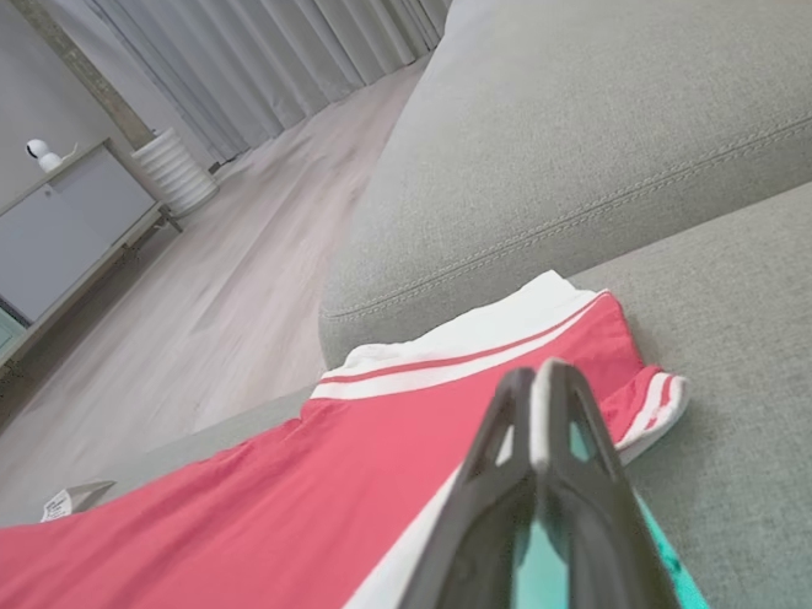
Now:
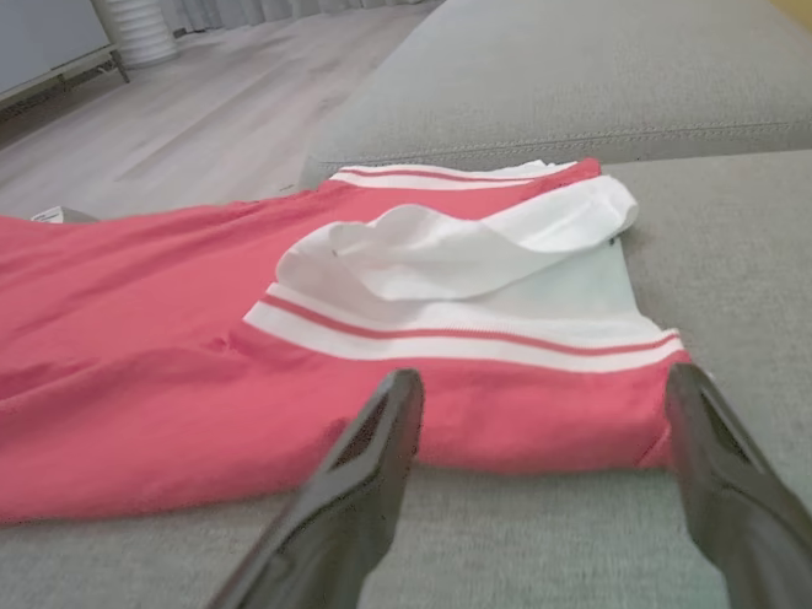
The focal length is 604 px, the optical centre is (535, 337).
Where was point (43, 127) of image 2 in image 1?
[121, 298]
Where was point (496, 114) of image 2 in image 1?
[496, 207]
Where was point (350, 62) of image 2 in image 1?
[366, 143]
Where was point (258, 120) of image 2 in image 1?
[298, 233]
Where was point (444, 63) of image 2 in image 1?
[429, 156]
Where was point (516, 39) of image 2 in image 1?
[498, 102]
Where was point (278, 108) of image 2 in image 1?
[313, 214]
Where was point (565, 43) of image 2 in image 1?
[550, 90]
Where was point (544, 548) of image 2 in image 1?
out of view
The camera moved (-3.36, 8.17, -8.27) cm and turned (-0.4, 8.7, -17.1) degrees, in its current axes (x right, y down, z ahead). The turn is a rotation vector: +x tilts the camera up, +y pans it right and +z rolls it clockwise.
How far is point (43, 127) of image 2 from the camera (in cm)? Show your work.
Same point in image 1: (121, 298)
Lens distortion: too large to triangulate
Estimated depth: about 218.2 cm
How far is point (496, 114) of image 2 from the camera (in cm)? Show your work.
Same point in image 1: (496, 207)
Lens distortion: small
Without the rotation = (496, 207) rotated by (0.4, -8.7, 17.1) degrees = (445, 181)
Shift in y = 181 - 114 = 67 px
Pixels from centre = 181 - 337 = -156 px
Depth = (focal length * move down - pixels from centre * move ahead) / shift = (604 * 8.17 - (-156) * (-8.27)) / 67 = (4934.68 - 1290.12) / 67 = 3644.56 / 67 = 54.4 cm
